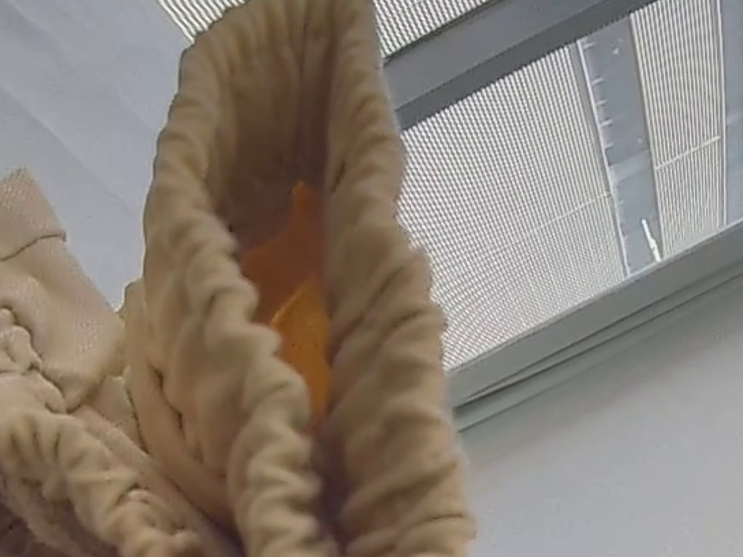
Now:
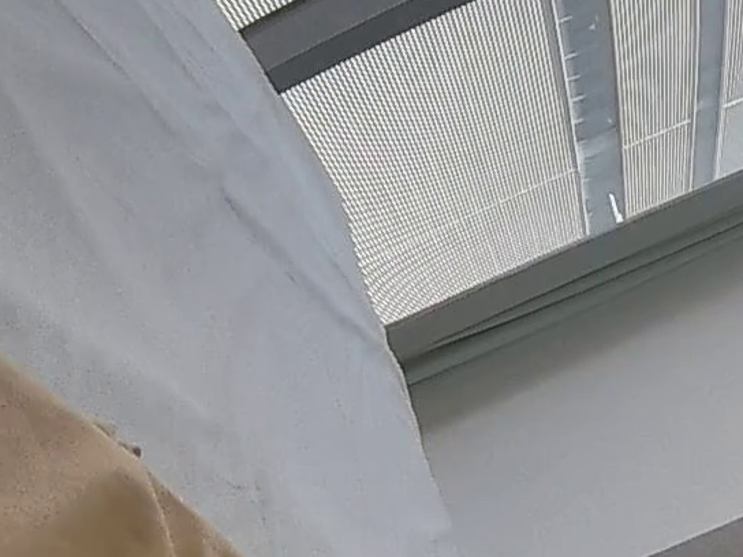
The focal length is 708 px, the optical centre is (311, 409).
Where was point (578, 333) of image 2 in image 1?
[613, 374]
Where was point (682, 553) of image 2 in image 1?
out of view
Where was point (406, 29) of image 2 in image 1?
[432, 110]
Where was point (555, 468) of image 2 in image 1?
[594, 505]
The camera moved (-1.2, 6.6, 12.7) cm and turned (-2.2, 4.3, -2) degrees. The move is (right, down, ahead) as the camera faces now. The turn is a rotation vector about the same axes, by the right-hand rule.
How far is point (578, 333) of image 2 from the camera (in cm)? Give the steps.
In image 1: (613, 374)
Lens distortion: too large to triangulate
Estimated depth ≈ 200.7 cm
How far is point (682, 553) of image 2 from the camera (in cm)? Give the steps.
In image 1: out of view, so can't triangulate
Estimated depth ≈ 182.5 cm
